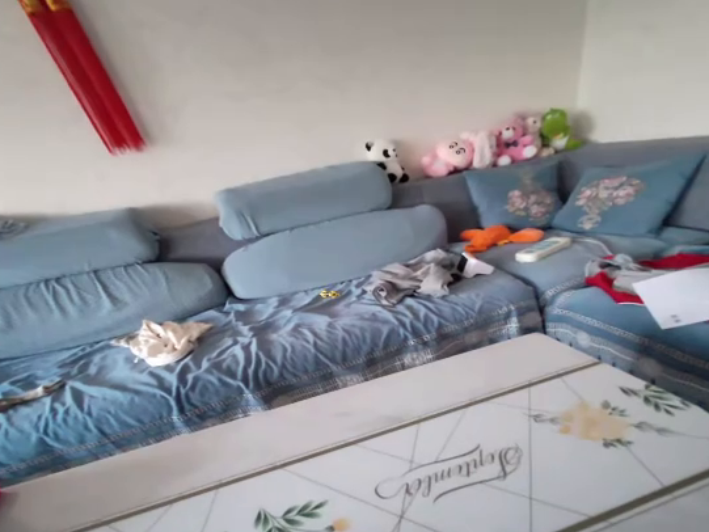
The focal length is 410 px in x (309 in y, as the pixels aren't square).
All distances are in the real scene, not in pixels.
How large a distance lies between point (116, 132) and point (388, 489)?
5.316 ft

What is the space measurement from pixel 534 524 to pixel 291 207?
4.536ft

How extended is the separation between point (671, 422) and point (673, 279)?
0.606 m

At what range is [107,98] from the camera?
4.859 ft

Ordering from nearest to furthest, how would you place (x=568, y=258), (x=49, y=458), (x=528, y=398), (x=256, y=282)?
(x=528, y=398) < (x=49, y=458) < (x=568, y=258) < (x=256, y=282)

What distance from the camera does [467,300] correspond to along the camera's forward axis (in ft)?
3.849

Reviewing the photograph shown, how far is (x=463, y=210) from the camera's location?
179.3 centimetres

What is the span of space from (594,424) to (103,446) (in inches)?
43.21

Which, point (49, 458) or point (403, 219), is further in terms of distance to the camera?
point (403, 219)

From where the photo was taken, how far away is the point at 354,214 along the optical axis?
1.578 metres

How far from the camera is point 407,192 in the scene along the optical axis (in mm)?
1754

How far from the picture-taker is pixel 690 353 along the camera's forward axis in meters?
0.849

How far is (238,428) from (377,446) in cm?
24.7

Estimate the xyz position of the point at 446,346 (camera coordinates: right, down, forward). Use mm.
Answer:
(262, 303, 1123)

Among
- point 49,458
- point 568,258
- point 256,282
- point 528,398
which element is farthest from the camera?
point 256,282

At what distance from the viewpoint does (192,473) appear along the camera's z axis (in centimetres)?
54.6

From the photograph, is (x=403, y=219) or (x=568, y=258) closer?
(x=568, y=258)

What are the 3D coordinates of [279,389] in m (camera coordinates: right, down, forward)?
(-0.198, 0.427, 1.007)

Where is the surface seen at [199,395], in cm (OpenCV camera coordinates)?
(-39.0, 42.4, 95.5)

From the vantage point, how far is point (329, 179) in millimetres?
1556

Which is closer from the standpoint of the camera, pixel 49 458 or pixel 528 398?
pixel 528 398

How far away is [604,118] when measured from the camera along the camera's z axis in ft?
6.323

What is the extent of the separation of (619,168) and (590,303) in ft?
2.976
